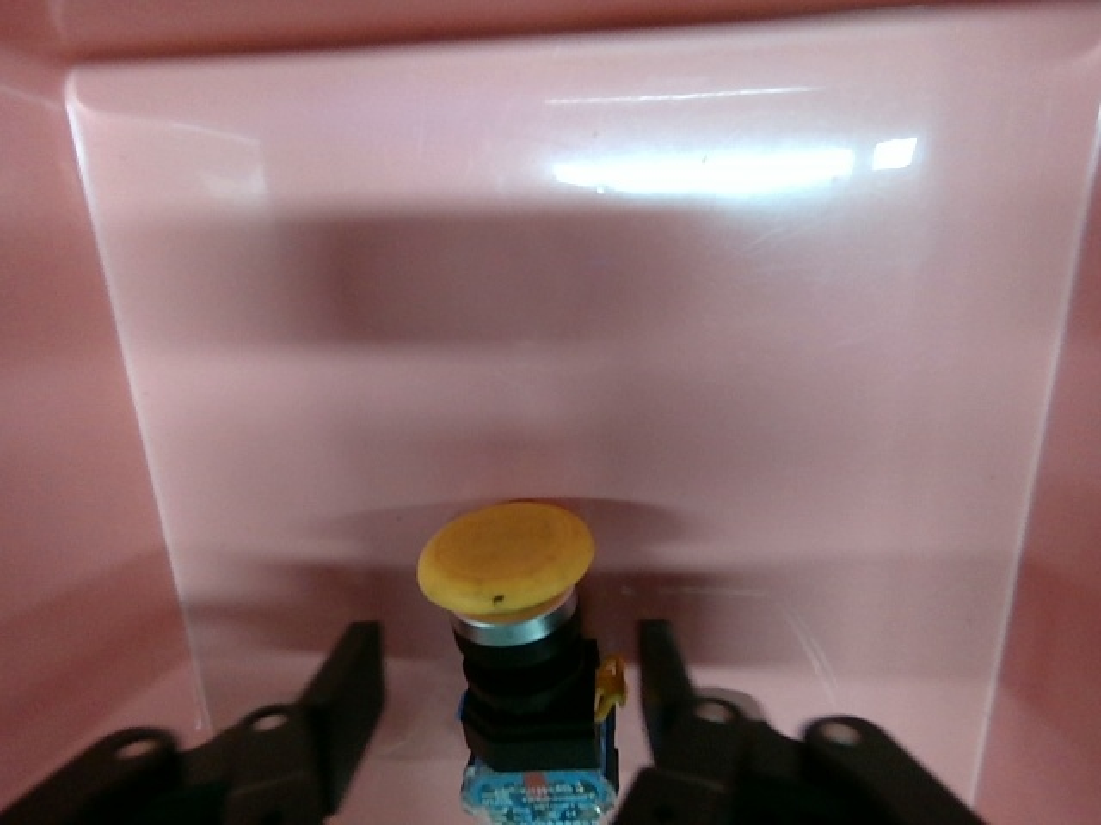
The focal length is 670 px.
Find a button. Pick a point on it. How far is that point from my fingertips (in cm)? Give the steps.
Where the fingertips would meet: at (510, 657), depth ≈ 16.4 cm
Button: at (510, 557), depth ≈ 15.0 cm
Ahead = object depth − fingertip depth = 15.0 − 16.4 = -1.4 cm
Right of the fingertips ≈ 0.1 cm
Down from the fingertips ≈ -2.8 cm
Distance = √(ahead² + right² + down²) = √((-1.4)² + 0.1² + (-2.8)²) = 3.1 cm
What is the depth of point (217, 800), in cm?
9.7
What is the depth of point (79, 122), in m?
0.149
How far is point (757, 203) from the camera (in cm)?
14.1
